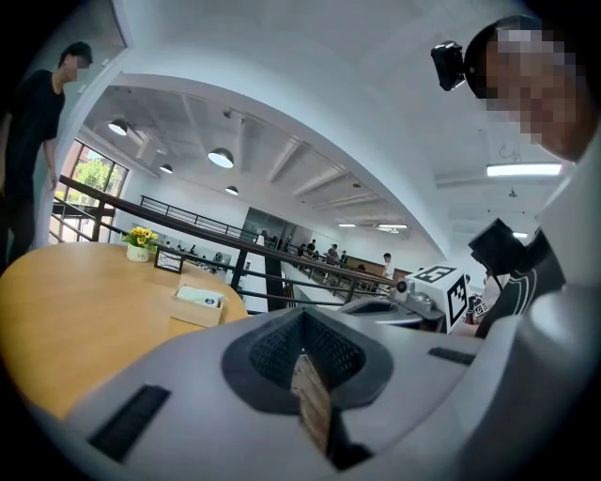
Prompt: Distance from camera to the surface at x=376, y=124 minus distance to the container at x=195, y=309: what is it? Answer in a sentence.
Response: It's 3.4ft farther away.

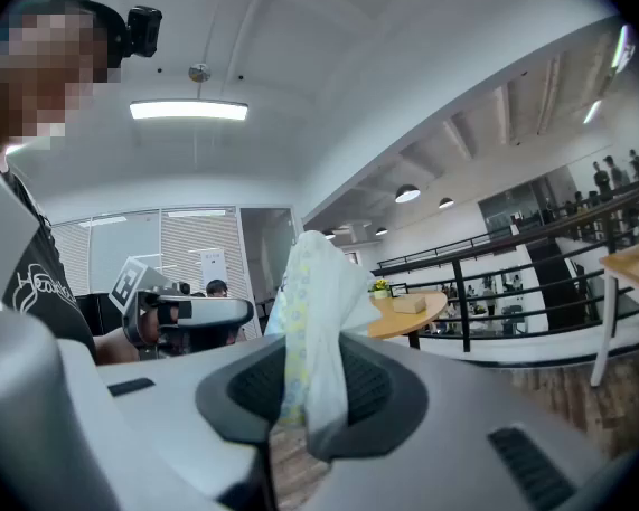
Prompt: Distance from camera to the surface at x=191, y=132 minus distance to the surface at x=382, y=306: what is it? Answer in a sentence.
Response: It's 2.1ft farther away.

